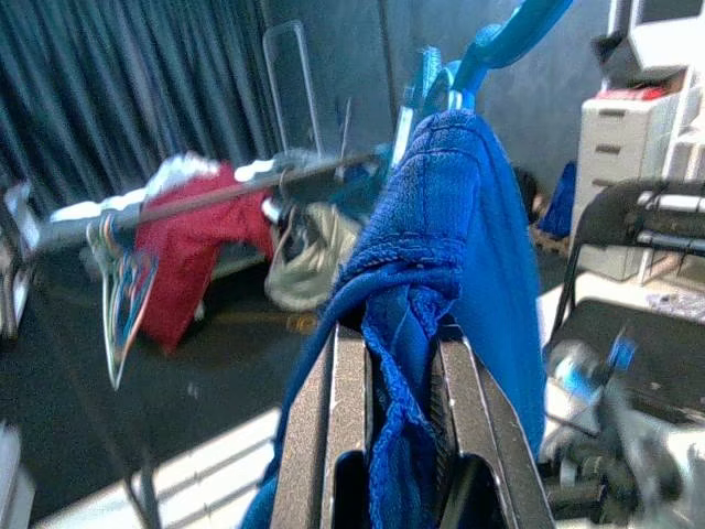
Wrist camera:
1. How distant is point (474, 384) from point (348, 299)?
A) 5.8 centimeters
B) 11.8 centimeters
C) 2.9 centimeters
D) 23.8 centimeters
C
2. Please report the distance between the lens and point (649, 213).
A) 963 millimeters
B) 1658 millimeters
A
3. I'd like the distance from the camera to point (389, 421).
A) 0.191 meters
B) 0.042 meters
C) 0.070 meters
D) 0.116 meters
C
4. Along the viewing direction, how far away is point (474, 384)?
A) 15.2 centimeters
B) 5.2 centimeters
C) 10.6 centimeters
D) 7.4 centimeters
D
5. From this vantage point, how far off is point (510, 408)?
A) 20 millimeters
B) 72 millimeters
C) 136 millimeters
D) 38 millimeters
B
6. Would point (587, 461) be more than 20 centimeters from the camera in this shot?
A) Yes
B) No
A
